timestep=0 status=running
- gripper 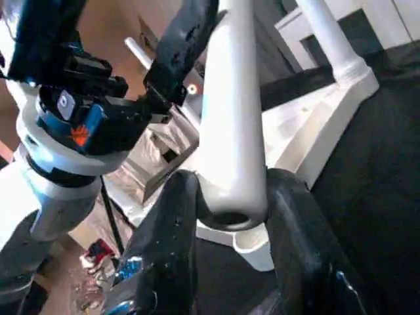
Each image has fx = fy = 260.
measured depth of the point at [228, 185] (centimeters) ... 10
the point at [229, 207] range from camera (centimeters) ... 9
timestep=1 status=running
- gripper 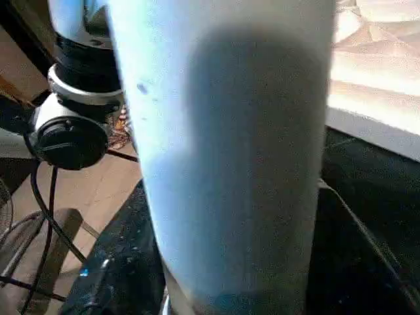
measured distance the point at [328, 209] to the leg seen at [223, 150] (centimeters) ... 4
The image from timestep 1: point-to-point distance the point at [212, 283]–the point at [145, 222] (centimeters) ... 2
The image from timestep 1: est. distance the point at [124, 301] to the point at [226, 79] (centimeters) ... 5
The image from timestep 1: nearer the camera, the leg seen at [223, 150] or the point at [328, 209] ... leg seen at [223, 150]
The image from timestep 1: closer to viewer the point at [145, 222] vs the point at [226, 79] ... point at [226, 79]
